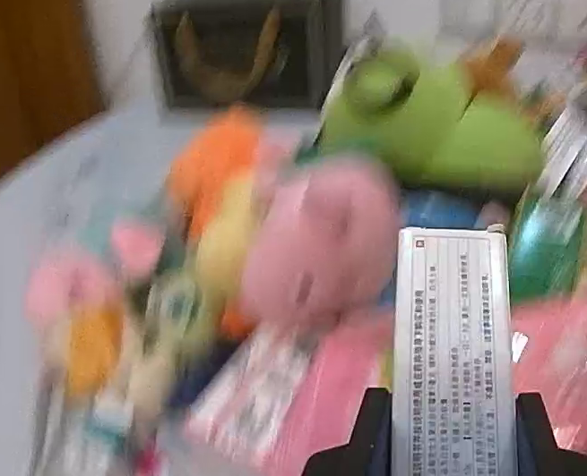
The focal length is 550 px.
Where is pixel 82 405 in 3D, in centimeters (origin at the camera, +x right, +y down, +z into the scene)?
(-17.8, 12.9, 41.2)

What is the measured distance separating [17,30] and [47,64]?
89 millimetres

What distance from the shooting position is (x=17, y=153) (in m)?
0.984

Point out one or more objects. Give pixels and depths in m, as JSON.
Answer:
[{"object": "round table", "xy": [2, 450], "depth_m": 0.385}, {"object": "narrow white medicine box", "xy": [456, 378], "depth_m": 0.114}]

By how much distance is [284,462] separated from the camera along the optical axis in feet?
0.936

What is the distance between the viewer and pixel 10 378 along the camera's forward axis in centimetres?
44.8

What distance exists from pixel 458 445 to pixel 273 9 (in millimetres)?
689

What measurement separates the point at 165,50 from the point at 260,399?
0.610 meters

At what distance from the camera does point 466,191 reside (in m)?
0.429

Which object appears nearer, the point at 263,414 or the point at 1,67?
the point at 263,414

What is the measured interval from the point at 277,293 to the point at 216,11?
525 millimetres

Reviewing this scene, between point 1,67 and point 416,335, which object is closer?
point 416,335

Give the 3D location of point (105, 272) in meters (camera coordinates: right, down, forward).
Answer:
(-0.159, 0.026, 0.442)

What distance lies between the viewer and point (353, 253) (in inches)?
12.95

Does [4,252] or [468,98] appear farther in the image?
[4,252]

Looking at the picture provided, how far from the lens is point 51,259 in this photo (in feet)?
1.441

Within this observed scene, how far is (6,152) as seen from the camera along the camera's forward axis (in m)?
0.982

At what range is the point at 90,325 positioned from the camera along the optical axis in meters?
0.386
